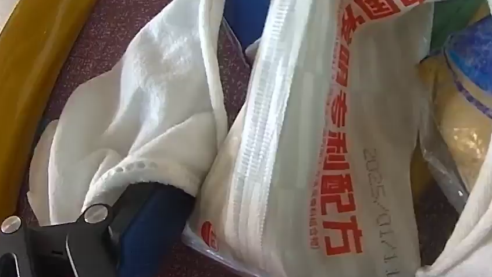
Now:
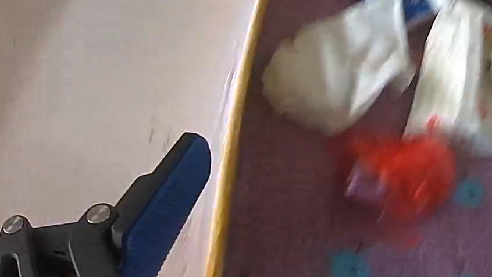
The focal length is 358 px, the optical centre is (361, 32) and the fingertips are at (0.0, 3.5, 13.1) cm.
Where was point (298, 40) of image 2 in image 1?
[59, 121]
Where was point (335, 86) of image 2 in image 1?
[56, 210]
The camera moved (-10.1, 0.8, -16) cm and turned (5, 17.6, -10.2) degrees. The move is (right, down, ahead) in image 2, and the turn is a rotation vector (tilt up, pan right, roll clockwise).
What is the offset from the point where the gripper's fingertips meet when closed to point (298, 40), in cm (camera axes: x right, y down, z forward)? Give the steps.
Match in image 1: (59, 121)
Lens distortion: too large to triangulate
Depth by eye ≈ 21.7 cm
Right of the camera = (x - centre x) × depth / focal length = (298 - 361) × 21.7 / 358 = -3.8 cm
Down from the camera = (y - centre y) × depth / focal length = (40 - 32) × 21.7 / 358 = 0.5 cm
From the fingertips = (right, down, depth) - fingertips = (-3.8, 0.5, 21.7) - (0.0, 3.5, 13.1) = (-3.8, -3.0, 8.6) cm
Between the fingers? no
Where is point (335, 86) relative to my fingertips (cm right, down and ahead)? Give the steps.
Match in image 1: (56, 210)
Lens distortion: too large to triangulate
Depth by eye ≈ 19.4 cm
Right of the camera = (x - centre x) × depth / focal length = (335 - 361) × 19.4 / 358 = -1.4 cm
Down from the camera = (y - centre y) × depth / focal length = (86 - 32) × 19.4 / 358 = 2.9 cm
From the fingertips = (right, down, depth) - fingertips = (-1.4, 2.9, 19.4) - (0.0, 3.5, 13.1) = (-1.4, -0.6, 6.3) cm
Between the fingers? no
